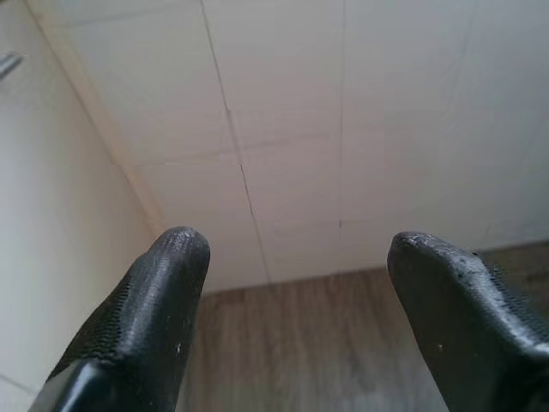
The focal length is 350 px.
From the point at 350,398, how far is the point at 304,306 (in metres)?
0.233

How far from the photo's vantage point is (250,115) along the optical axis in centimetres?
60.4

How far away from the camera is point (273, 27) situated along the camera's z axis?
0.501m

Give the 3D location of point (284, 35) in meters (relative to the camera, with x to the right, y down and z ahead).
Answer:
(0.013, -0.255, 0.510)

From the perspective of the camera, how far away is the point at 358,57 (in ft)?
1.779

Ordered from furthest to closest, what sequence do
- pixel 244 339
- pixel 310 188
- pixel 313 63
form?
pixel 244 339 > pixel 310 188 > pixel 313 63

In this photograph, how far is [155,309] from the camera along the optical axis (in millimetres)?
63

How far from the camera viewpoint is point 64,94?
47.8cm

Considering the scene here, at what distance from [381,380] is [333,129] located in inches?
22.34

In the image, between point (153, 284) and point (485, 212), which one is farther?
point (485, 212)

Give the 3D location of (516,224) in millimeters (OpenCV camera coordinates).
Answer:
(620, 40, 889)

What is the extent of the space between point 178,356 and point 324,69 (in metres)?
0.551

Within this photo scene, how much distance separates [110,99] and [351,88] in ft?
1.302

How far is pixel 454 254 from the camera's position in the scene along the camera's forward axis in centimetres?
7.5

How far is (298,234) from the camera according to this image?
848mm

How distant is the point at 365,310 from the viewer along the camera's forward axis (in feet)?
2.892

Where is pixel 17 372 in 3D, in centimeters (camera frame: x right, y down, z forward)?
(-25.7, 16.2, 34.8)

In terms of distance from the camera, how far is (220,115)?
0.600 meters

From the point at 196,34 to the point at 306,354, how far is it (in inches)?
27.93

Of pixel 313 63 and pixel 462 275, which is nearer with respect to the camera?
pixel 462 275

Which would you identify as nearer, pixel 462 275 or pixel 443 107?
pixel 462 275

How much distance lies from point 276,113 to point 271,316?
53.3cm

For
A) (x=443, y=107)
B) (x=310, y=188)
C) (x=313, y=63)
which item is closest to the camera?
(x=313, y=63)
